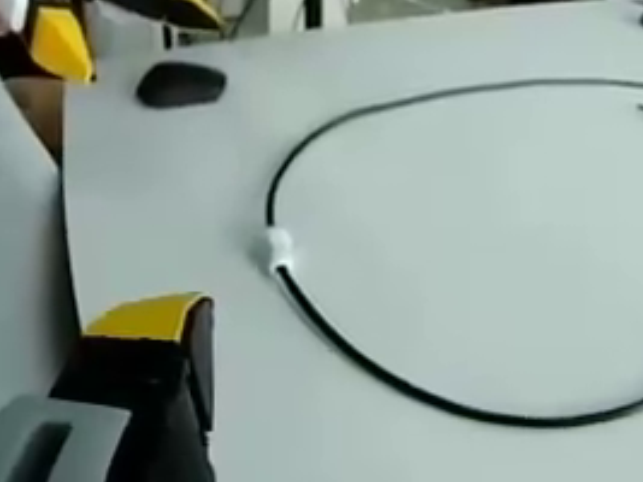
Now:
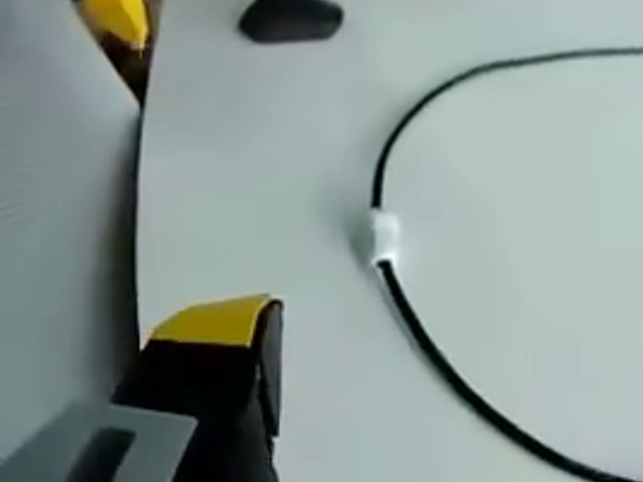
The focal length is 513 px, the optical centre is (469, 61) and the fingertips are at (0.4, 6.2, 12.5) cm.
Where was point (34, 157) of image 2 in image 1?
out of view
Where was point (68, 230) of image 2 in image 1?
[13, 266]
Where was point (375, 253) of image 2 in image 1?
[273, 260]
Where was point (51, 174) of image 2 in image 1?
out of view
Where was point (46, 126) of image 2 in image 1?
out of view
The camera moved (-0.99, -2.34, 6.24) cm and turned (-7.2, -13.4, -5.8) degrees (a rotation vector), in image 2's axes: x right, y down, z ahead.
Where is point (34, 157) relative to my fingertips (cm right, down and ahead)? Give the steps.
Same point in image 1: out of view, so can't triangulate
Estimated depth ≈ 20.0 cm
Right of the camera ≈ -23.6 cm
Down from the camera ≈ 5.2 cm
From the fingertips = (right, down, depth) − fingertips = (-23.6, 5.2, 20.0) − (0.4, 6.2, 12.5) = (-24.0, -1.0, 7.5) cm
Between the fingers? no
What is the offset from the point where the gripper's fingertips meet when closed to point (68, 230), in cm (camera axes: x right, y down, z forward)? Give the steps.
Same point in image 1: (13, 266)
Lens distortion: too large to triangulate
Estimated depth ≈ 20.2 cm
Right of the camera ≈ -21.6 cm
Down from the camera ≈ 9.1 cm
From the fingertips = (right, down, depth) − fingertips = (-21.6, 9.1, 20.2) − (0.4, 6.2, 12.5) = (-22.0, 2.9, 7.7) cm
Between the fingers? no
